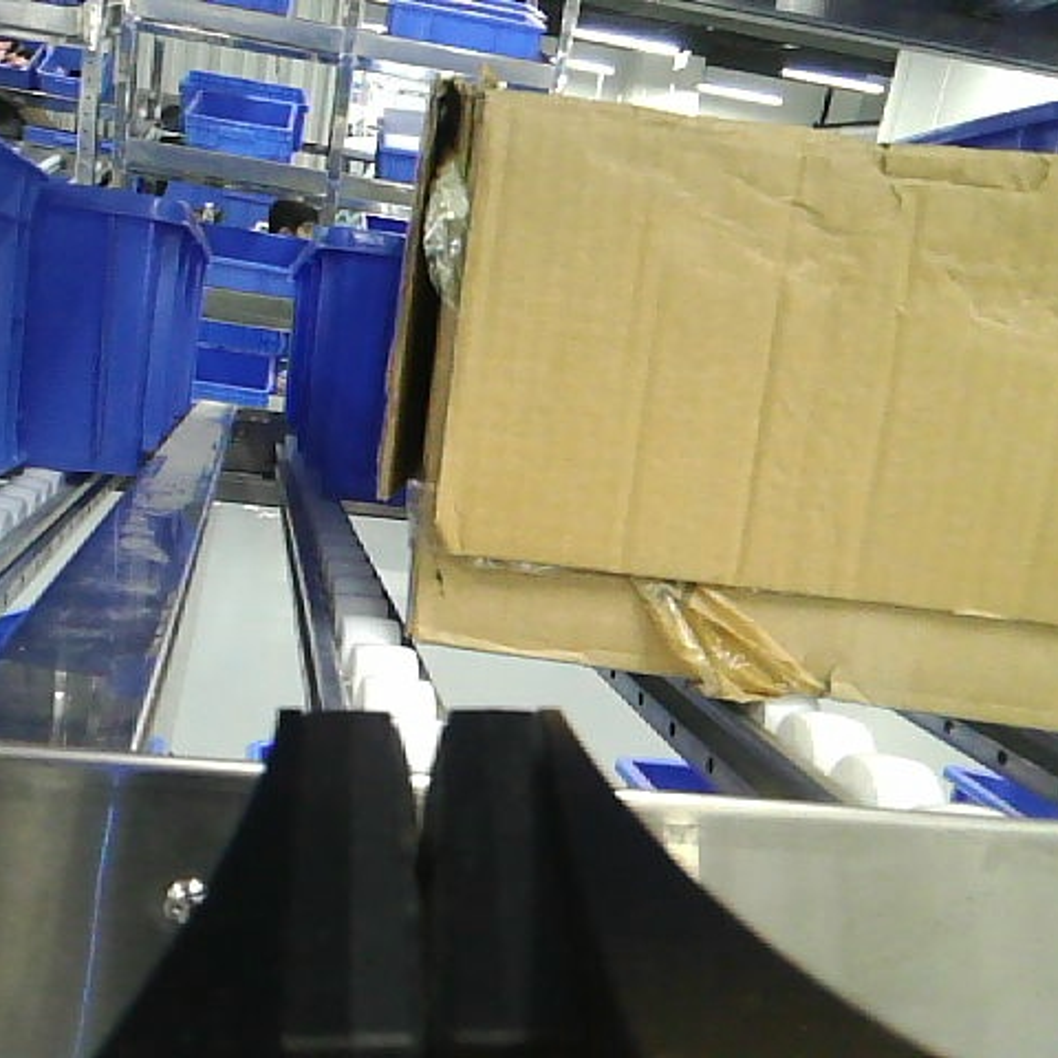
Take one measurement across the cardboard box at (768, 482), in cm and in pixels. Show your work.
Real size ≈ 19.4 cm
Endpoints: (745, 698), (807, 131)
Apparent size = √((807 − 745)² + (698 − 131)²) = 570 px
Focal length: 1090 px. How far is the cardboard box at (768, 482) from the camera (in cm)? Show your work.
Distance from the camera = focal length × real size / apparent size = 1090 × 19.4 / 570 = 37.1 cm
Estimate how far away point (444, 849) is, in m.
0.09
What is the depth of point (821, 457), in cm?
37.2
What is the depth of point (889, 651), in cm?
38.4
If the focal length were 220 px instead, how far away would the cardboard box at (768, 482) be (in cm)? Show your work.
Distance from the camera = focal length × real size / apparent size = 220 × 19.4 / 570 = 7.5 cm
